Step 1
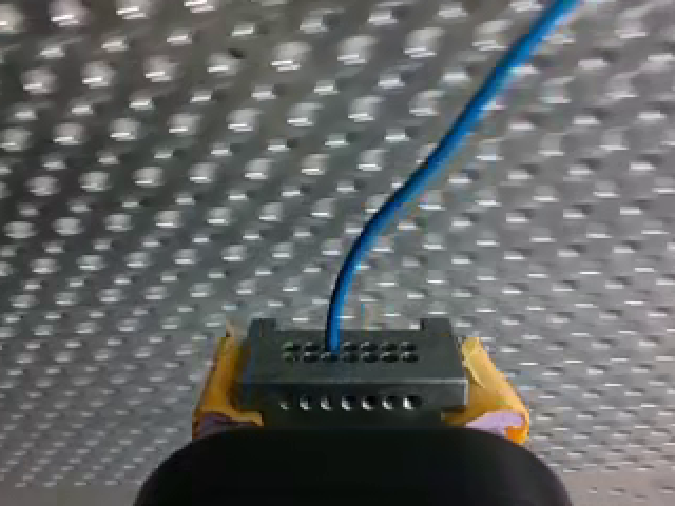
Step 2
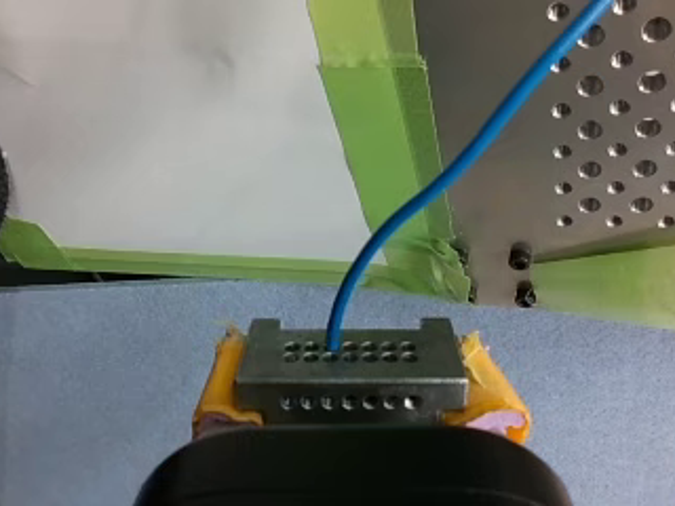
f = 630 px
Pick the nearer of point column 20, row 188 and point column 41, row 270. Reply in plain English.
Point column 20, row 188 is closer to the camera.
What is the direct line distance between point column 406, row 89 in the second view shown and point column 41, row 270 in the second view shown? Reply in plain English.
Estimated: 0.338 metres.
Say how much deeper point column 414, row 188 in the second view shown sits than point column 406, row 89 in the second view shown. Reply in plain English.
0.042 metres farther.
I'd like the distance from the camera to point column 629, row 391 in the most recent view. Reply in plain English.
Its depth is about 0.416 metres.
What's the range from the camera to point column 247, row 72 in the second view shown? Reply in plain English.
It's roughly 0.277 metres from the lens.
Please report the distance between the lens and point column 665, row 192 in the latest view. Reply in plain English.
It's about 0.261 metres away.
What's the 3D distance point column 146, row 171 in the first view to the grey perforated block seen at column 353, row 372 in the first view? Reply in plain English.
I get 0.143 metres.
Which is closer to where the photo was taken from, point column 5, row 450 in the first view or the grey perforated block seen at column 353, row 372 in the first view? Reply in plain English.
The grey perforated block seen at column 353, row 372 in the first view sits closer.
